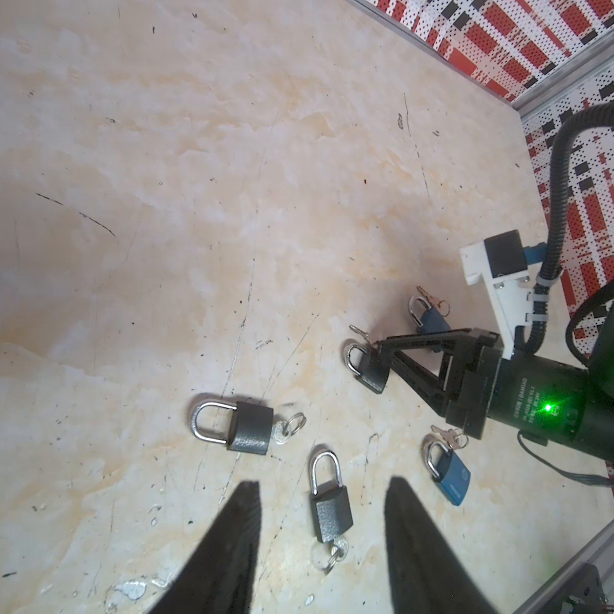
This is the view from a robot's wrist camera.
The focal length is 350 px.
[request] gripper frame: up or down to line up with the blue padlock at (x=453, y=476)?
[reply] You'd move down.
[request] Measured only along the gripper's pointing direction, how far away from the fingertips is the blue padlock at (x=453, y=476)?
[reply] 175 millimeters in the pointing direction.
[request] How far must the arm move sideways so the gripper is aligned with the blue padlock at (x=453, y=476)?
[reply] Maybe 135 millimeters right.
